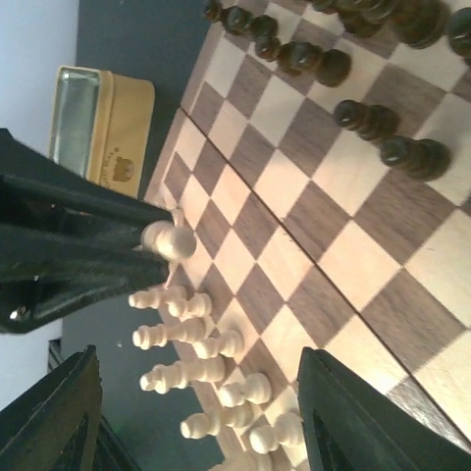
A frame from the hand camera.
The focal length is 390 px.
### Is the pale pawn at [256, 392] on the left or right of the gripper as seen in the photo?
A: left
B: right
B

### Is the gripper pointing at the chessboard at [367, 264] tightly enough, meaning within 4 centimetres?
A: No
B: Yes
A

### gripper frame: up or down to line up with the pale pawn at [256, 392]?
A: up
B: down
B

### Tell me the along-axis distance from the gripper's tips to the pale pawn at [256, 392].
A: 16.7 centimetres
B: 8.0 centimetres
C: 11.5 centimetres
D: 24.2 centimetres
B

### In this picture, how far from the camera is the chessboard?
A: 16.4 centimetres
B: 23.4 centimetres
A

